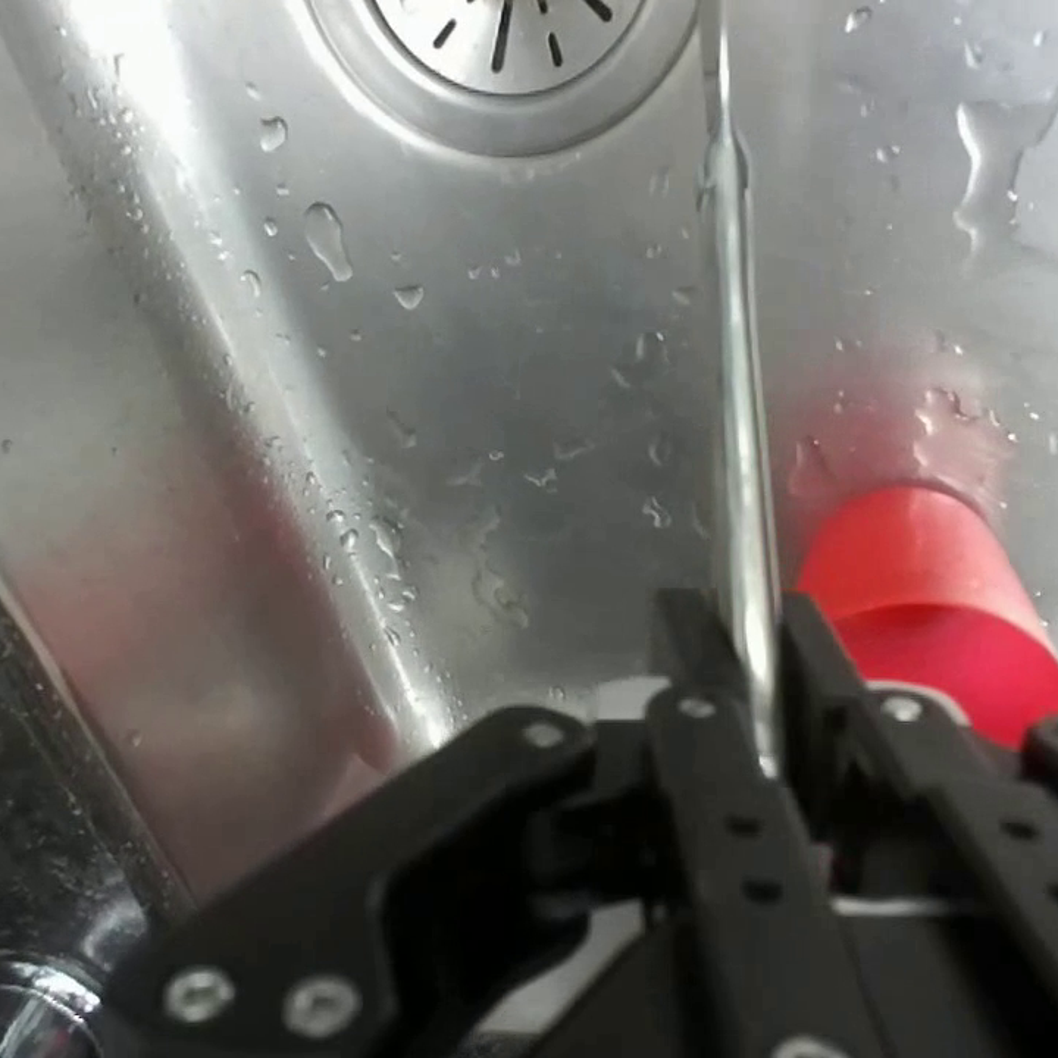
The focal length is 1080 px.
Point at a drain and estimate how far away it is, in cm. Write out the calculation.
Position in the image: (509, 78)
Opposite edges: (351, 78), (663, 78)
Size in pixels = 663 - 351 = 312 px
True size ~ 8.9 cm
Depth = focal length * true size / size in pixels = 1080 * 8.9 / 312 = 30.8 cm
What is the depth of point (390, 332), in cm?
34.2
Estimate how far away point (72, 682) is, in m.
0.28
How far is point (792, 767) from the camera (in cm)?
14.8
